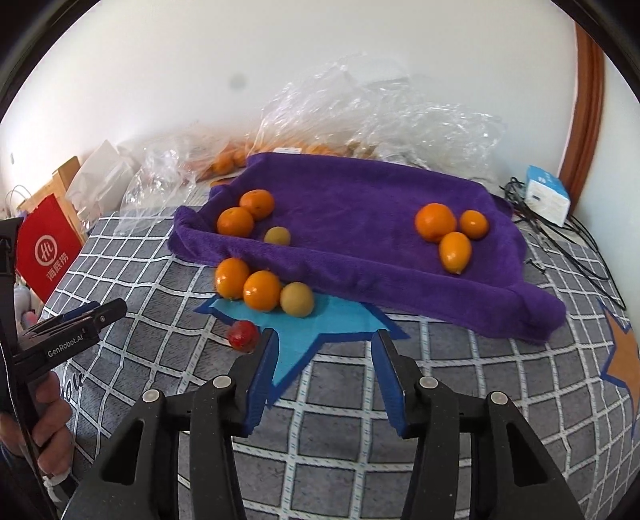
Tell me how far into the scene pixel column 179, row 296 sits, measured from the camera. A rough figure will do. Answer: 21 cm
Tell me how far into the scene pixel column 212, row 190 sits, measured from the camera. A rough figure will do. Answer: 27 cm
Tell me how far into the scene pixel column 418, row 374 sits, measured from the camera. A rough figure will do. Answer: 8 cm
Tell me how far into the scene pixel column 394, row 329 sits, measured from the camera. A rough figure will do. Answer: 18 cm
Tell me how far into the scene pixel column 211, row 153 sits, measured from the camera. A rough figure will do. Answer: 34 cm
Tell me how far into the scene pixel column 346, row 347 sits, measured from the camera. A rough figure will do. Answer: 17 cm
